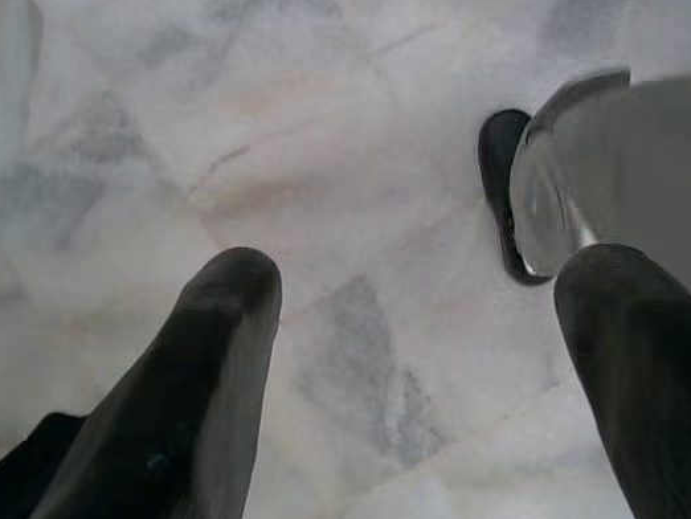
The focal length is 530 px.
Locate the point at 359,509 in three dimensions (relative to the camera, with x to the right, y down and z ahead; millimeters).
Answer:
(19, 322, 680)

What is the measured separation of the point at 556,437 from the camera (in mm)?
619

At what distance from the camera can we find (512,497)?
64.5 centimetres

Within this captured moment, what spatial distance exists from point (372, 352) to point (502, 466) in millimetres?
213

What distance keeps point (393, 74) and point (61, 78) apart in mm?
385

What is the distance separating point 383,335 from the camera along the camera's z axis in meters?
0.626

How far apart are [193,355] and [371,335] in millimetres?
569

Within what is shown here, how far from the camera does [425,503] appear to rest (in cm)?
66.4

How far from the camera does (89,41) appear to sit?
23.58 inches

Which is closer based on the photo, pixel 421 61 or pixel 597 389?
pixel 597 389

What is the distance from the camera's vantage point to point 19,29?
608mm

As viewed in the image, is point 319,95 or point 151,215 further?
point 151,215

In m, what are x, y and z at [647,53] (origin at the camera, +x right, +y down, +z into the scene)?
(0.310, -0.211, 0.518)

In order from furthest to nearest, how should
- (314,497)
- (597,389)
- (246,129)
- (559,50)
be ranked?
(314,497) → (246,129) → (559,50) → (597,389)

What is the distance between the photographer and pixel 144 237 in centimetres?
64.5

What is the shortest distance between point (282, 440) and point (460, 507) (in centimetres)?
23.9

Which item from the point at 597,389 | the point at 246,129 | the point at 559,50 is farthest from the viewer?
the point at 246,129

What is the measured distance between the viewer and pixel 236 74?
1.913ft

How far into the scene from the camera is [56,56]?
0.609 m

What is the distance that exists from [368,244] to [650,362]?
1.758 feet

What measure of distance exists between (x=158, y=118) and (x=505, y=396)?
519mm

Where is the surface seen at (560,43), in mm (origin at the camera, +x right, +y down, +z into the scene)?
(222, -224, 527)

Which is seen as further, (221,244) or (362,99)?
(221,244)
